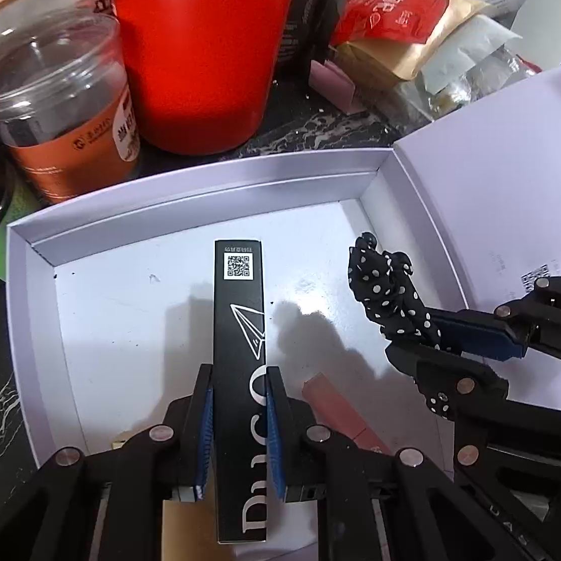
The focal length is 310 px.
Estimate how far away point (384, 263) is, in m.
0.11
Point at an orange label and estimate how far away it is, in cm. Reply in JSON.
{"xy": [69, 160], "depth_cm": 13.4}
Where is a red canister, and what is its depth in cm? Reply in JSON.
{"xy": [202, 49], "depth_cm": 11.9}
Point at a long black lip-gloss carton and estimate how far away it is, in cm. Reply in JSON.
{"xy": [240, 356], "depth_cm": 10.4}
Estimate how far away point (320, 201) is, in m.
0.19
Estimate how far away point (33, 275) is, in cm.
13.8
